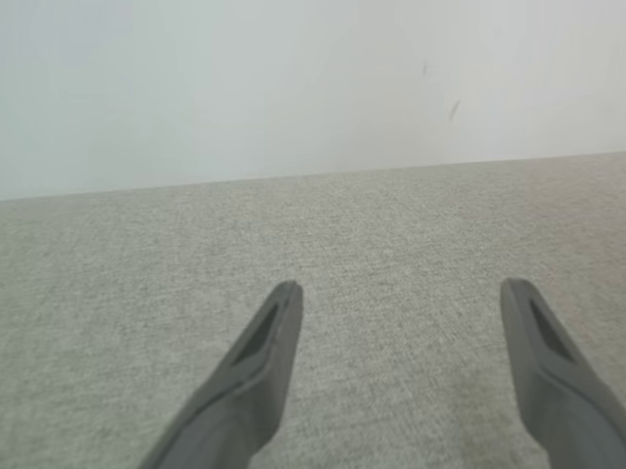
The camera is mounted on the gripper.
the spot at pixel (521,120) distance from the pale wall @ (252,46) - 0.274 m
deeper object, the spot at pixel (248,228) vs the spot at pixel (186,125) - the spot at pixel (186,125)
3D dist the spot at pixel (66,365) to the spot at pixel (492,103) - 0.458 m
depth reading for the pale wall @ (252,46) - 0.434 m
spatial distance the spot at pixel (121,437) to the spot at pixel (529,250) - 0.159 m
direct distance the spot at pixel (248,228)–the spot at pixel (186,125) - 0.252 m
